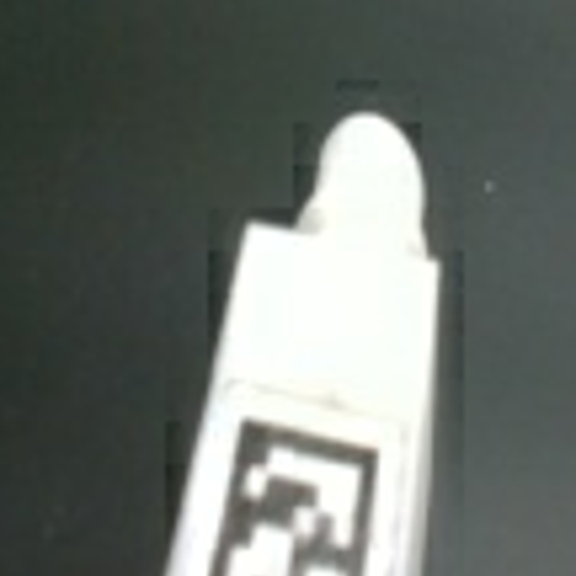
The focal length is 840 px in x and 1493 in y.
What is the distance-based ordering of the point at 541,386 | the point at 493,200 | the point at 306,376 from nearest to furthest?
the point at 306,376 → the point at 541,386 → the point at 493,200

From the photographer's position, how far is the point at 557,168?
0.612 ft

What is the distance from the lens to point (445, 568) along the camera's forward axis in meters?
0.143

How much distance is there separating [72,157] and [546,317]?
0.107 meters

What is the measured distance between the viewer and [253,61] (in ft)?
0.688

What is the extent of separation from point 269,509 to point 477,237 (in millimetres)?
84

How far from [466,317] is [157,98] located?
0.267ft

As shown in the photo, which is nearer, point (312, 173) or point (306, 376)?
point (306, 376)

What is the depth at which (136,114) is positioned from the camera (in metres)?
0.203

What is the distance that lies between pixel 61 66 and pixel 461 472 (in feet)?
0.380

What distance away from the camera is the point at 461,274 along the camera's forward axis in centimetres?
17.4

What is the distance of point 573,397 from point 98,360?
9.2cm

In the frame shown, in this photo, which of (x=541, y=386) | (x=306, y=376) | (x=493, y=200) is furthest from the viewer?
(x=493, y=200)

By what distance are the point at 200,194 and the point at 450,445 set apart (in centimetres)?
6.7

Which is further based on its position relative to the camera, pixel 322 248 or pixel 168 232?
pixel 168 232

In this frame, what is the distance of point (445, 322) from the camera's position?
0.168 m

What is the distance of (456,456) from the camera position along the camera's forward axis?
0.504ft

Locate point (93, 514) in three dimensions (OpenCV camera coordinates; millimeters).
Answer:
(-34, 23, 153)

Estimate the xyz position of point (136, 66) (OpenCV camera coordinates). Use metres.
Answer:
(-0.036, -0.030, 0.211)

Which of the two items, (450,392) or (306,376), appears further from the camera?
(450,392)

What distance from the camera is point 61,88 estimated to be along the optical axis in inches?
8.22

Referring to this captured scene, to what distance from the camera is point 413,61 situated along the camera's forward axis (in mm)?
206

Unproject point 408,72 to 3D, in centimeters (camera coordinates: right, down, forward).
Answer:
(2.9, -3.0, 20.5)
